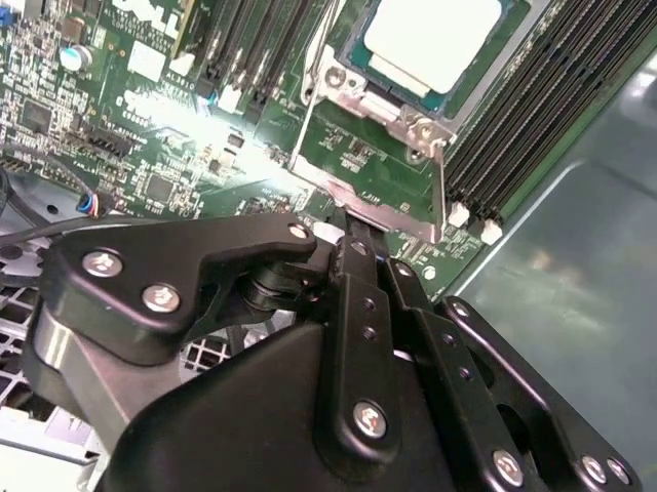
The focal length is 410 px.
- Tell me the distance from the viewpoint to the point at x=630, y=148. Report lengths in centimetres. Leave out the unit.
= 16.6
- What distance separates the point at x=417, y=42 from the camera in centimetres? Leave out the unit.
= 16.1
- Tell me the distance from the viewpoint to the point at x=389, y=134. Report lengths in centimetres. Leave out the unit.
= 18.9
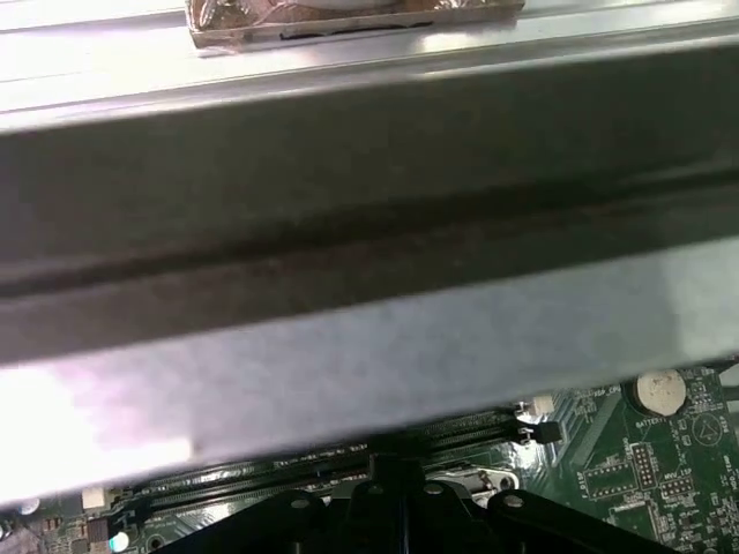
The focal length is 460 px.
- Tell me the distance from the viewpoint to the point at x=694, y=396. Report lengths in centimetres. Leave out the unit.
= 18.1
- What distance separates the point at x=644, y=397 from the camera in centimetres? Leave out the unit.
= 17.3
- Tell me the distance from the viewpoint to the point at x=67, y=49. Report lengths in centimetres. Leave out the unit.
= 20.8
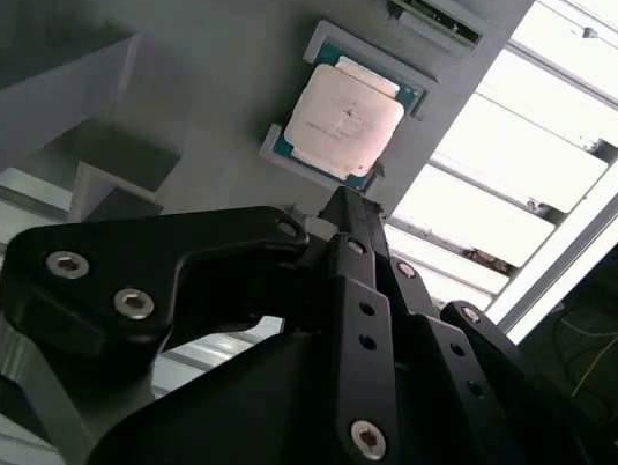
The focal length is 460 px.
- Tell me the distance from the viewpoint to the point at x=17, y=171. Report lengths in centimetres. Leave out the unit.
= 24.4
- What distance separates the point at x=304, y=14 from the camera in centimetres? Leave out the unit.
= 19.2
- Tell me the distance from the viewpoint to the point at x=557, y=230. Report lengths in centimetres. Leave out the unit.
= 24.5
